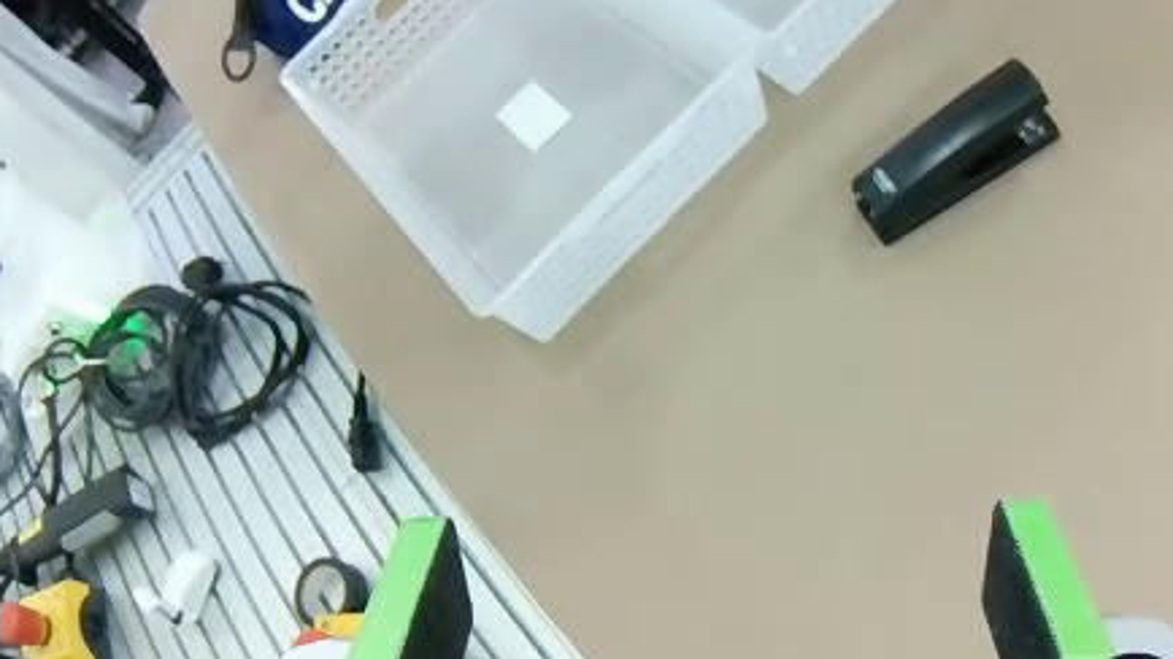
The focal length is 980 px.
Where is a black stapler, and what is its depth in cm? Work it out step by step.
Location: (995, 125)
Endpoints: (863, 212), (1043, 92)
Size in the image = √((1043 − 863)² + (212 − 92)²) = 216 px
Actual size ≈ 11.4 cm
Distance = focal length × actual size ÷ size in the image = 980 × 11.4 ÷ 216 = 51.7 cm
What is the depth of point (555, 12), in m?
0.69
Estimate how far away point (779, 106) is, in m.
0.59
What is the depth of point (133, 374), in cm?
83.2
